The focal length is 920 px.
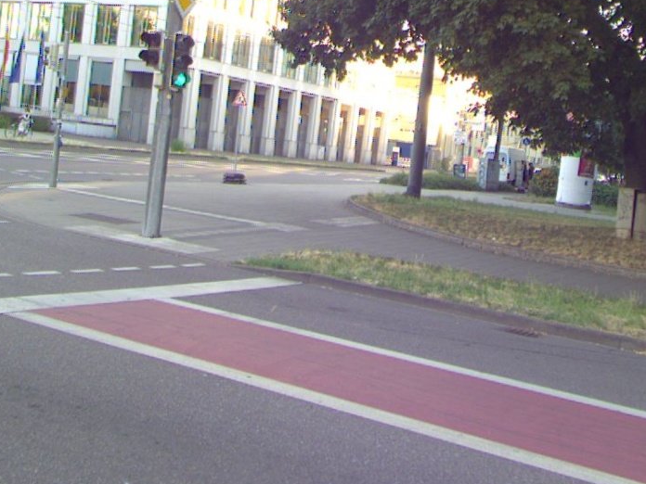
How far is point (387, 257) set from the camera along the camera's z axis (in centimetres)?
1523

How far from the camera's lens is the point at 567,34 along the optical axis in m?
14.0

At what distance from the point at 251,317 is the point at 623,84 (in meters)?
12.9

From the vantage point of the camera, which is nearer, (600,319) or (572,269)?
(600,319)

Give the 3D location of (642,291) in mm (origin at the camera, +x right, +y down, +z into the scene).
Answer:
(4913, 718, 14254)

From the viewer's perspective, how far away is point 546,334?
1049 centimetres

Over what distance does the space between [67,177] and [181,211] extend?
7.24 m

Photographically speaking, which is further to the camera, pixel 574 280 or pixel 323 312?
pixel 574 280

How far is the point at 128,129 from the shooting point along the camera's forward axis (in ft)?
230

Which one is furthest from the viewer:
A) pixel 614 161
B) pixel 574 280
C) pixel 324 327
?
pixel 614 161

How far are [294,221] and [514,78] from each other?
6.27 m

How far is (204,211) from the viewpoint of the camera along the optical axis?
1910cm

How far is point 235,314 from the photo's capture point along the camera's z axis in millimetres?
8930

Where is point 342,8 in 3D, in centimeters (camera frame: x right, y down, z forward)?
(39, -459, 1838)

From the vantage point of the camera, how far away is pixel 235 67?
75.3 meters

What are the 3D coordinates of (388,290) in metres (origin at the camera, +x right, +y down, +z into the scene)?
(0.80, 0.57, 11.51)

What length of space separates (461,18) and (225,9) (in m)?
62.0

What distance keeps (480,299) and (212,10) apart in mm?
63802

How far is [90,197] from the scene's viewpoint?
64.2ft

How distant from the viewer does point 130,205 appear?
62.1ft

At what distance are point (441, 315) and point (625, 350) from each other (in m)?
2.03

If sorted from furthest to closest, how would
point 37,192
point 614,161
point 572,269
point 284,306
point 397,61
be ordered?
point 614,161
point 37,192
point 397,61
point 572,269
point 284,306

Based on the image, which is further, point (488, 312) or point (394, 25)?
point (394, 25)
